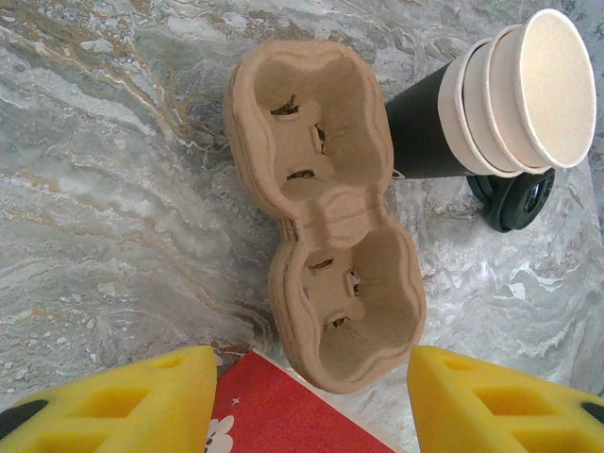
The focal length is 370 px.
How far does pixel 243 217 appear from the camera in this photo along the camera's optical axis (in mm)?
260

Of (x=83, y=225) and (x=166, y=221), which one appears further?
(x=166, y=221)

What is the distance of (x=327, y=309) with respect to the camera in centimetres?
26.6

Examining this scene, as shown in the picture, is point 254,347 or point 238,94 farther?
point 254,347

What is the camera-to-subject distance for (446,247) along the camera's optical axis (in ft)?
1.199

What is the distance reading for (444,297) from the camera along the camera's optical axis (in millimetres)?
361

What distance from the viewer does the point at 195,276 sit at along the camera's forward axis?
0.241 metres

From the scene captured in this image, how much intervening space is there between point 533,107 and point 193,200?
8.02 inches

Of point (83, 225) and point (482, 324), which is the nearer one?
point (83, 225)

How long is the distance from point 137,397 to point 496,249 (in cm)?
41.6

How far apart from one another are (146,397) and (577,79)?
0.271m

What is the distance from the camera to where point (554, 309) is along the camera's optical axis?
467mm

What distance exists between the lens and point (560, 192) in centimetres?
48.3

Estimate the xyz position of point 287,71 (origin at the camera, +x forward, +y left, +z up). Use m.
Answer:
(0.216, 0.011, 0.091)

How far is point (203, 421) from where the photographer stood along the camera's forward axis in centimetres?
8.5

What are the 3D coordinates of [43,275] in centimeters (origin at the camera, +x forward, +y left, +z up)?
(20.0, 14.3, -2.6)

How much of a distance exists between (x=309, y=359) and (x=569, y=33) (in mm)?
241

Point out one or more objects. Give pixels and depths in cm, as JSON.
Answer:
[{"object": "stacked pale cups", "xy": [528, 90], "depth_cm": 18.8}, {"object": "cup carrier", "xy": [326, 208], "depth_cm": 22.0}, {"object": "table", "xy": [113, 189], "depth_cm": 21.9}]
